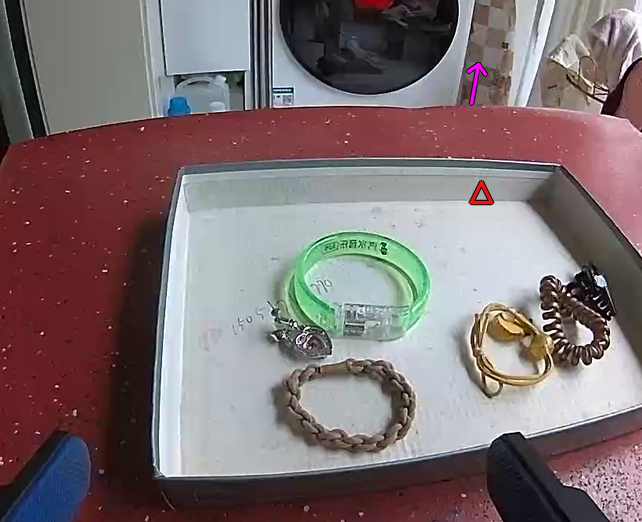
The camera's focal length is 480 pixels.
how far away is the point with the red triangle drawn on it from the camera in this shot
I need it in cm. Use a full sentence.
The point with the red triangle drawn on it is at a depth of 35.6 cm.
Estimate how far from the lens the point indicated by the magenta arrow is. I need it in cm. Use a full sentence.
Looking through the camera, the point indicated by the magenta arrow is about 138.9 cm away.
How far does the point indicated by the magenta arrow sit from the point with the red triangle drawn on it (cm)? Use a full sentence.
The real-world distance between the point with the red triangle drawn on it and the point indicated by the magenta arrow is approximately 124.1 cm.
